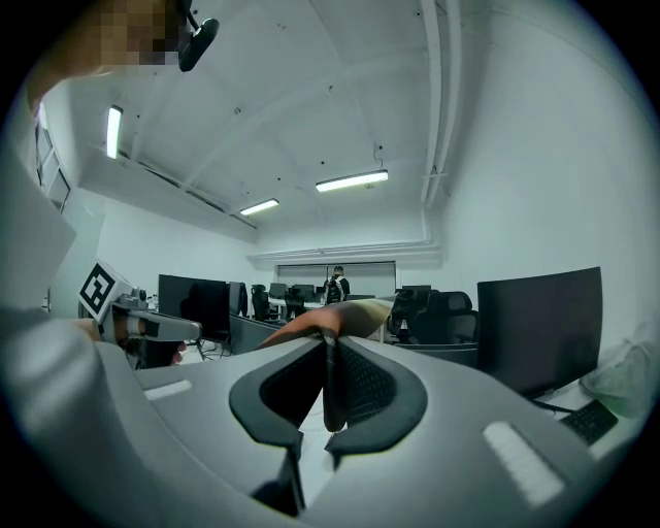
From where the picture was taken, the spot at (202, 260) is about 10 feet away.
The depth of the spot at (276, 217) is 15 feet.
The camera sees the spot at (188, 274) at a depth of 9 feet.
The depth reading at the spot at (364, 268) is 12 feet.
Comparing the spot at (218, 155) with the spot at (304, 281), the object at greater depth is the spot at (304, 281).
